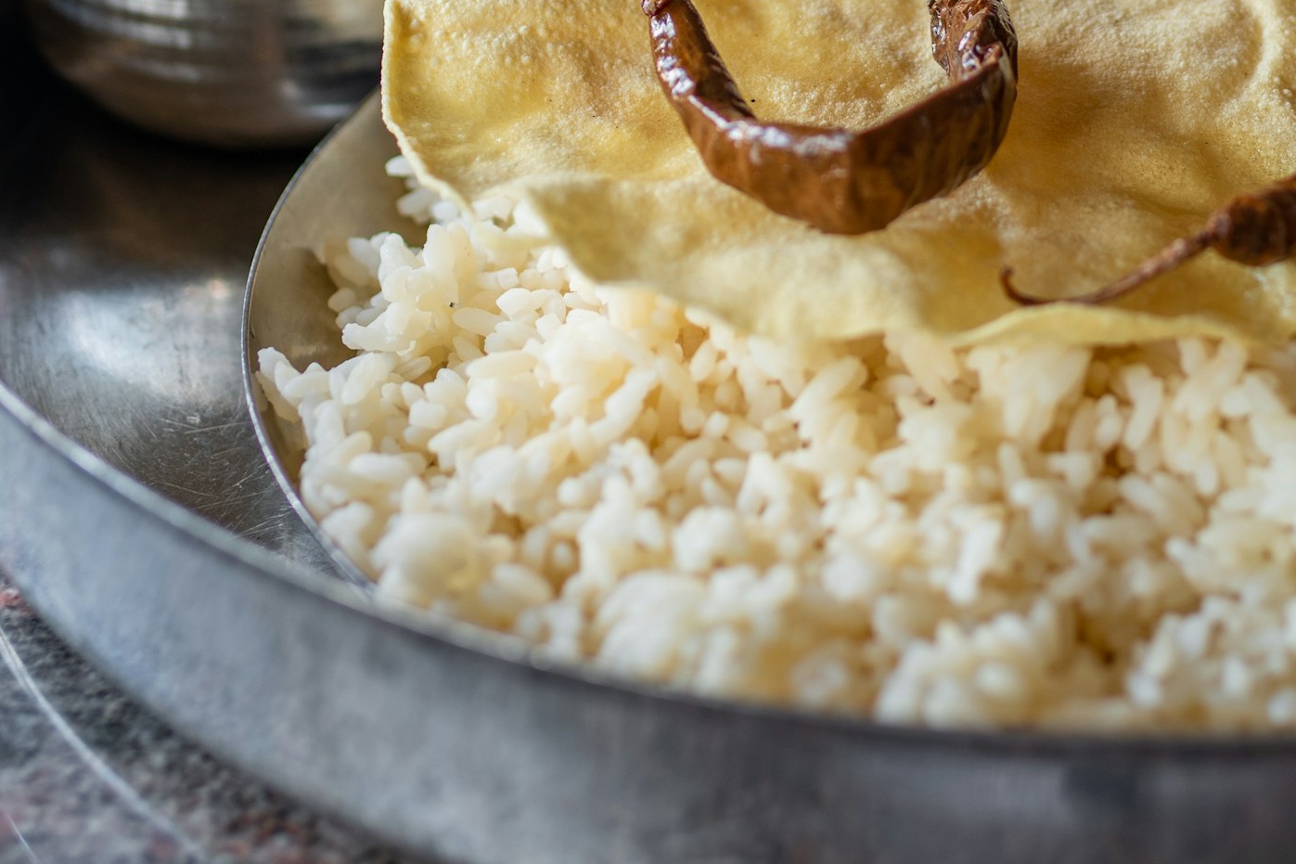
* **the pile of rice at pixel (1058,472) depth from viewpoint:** 45.2 centimetres.
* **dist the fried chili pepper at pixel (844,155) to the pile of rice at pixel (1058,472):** 4.7 centimetres.
